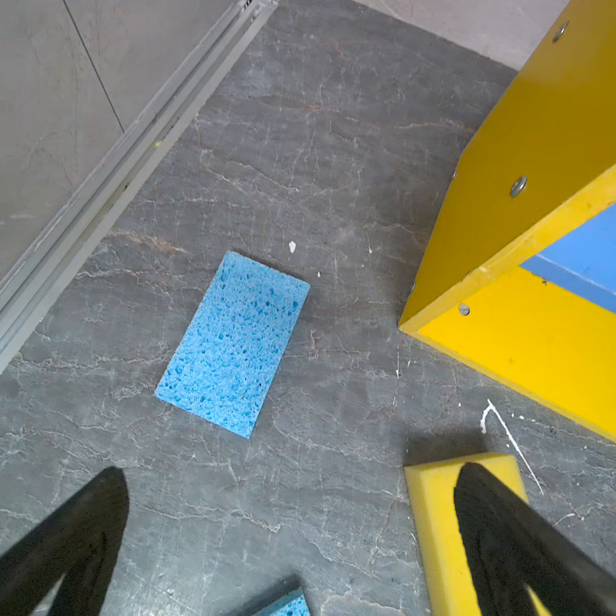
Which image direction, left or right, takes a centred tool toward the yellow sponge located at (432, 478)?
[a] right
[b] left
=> a
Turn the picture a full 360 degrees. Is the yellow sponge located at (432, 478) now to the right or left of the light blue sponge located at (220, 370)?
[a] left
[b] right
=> b
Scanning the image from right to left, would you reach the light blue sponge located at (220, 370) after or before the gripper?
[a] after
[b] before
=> a
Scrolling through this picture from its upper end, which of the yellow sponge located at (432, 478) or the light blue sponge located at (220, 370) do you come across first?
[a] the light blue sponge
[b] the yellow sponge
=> a
